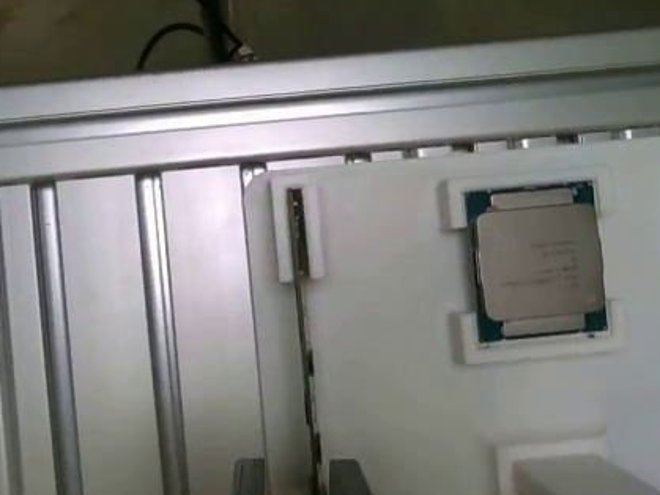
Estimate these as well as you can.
* **required jaw opening for the square silver processor chip:** 42 mm
* **the square silver processor chip z-depth:** 212 mm
